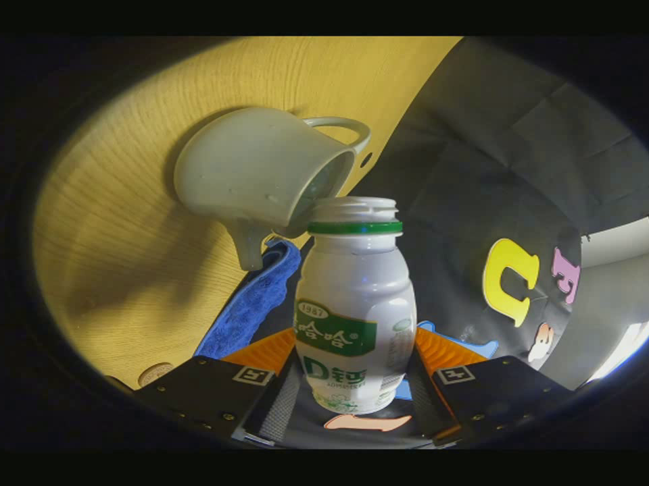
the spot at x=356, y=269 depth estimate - 7.8 cm.
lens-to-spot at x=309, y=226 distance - 8.9 cm.
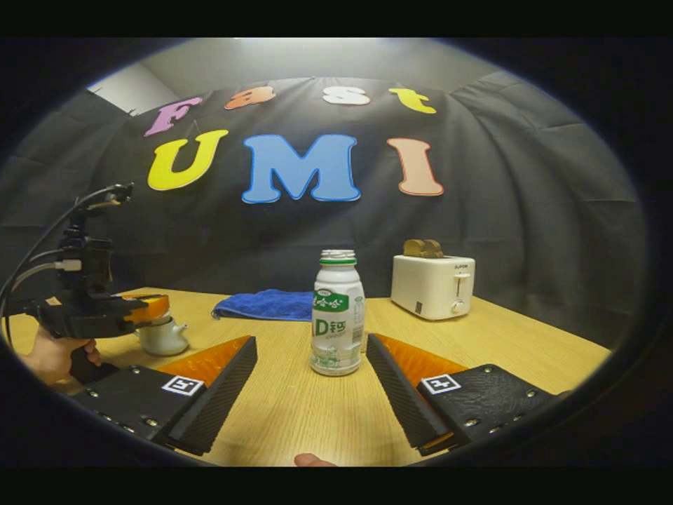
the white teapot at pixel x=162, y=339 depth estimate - 19.4 cm.
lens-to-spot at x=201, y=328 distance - 32.8 cm.
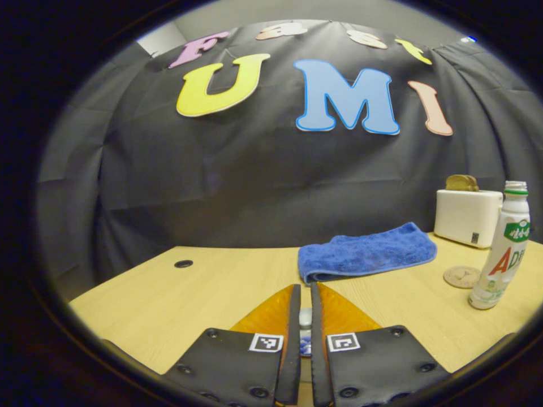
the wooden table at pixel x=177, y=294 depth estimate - 28.3 cm.
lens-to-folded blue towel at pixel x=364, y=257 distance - 33.9 cm.
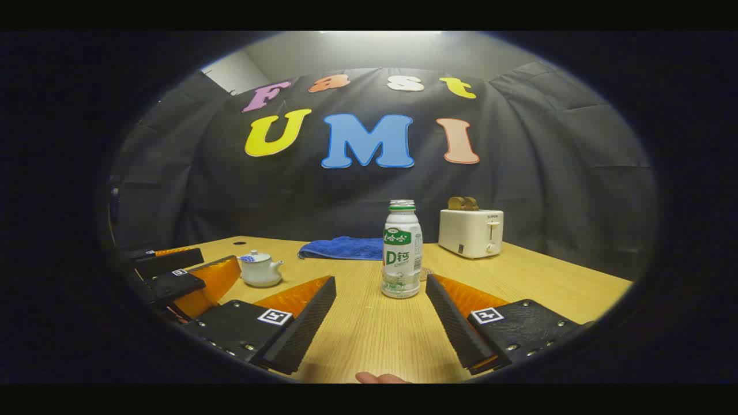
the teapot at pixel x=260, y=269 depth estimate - 25.3 cm.
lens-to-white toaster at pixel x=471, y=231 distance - 41.8 cm.
